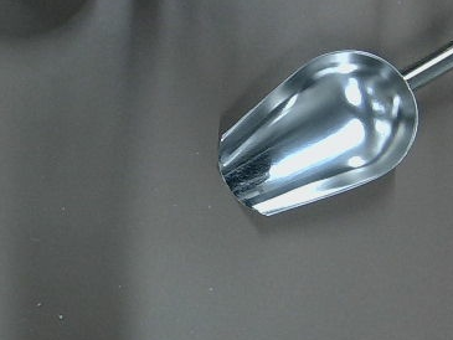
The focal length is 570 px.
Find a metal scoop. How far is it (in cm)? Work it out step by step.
Position in the image: (336, 127)
Edges: (355, 51), (399, 162)
Apparent size = sqrt((399 - 355)**2 + (162 - 51)**2) = 119 px
True size ~ 8.7 cm
Distance from the camera = focal length * true size / apparent size = 570 * 8.7 / 119 = 41.7 cm
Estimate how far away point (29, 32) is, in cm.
47.1
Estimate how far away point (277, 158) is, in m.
0.433
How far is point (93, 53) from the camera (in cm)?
46.7
